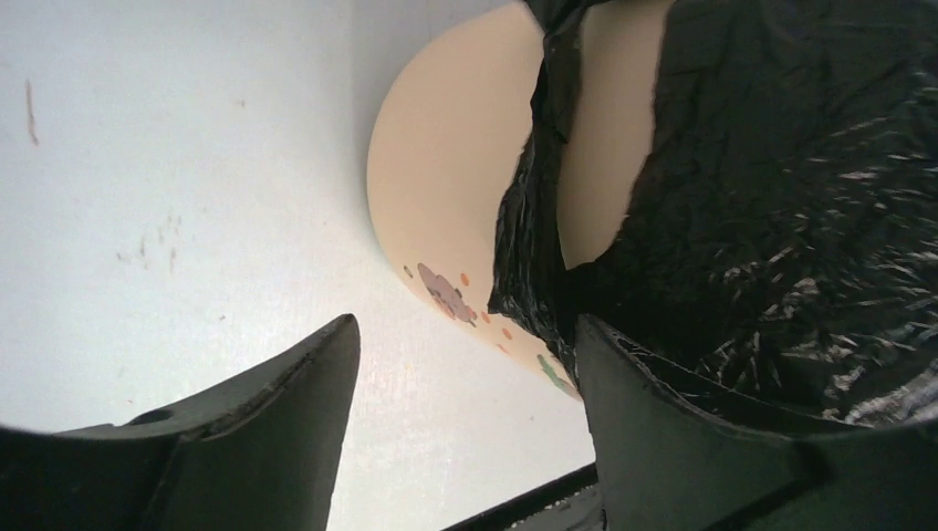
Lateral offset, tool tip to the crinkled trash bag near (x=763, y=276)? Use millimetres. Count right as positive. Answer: 76
